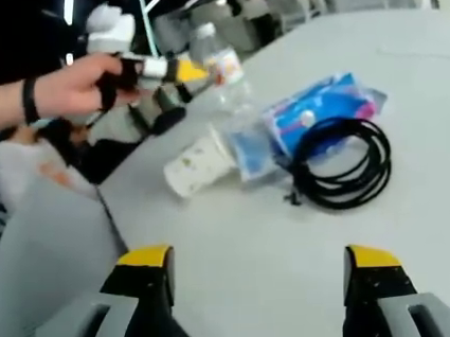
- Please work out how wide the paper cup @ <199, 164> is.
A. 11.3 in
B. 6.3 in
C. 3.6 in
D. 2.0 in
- D
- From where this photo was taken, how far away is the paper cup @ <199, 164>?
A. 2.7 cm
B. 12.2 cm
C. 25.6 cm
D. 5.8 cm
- C
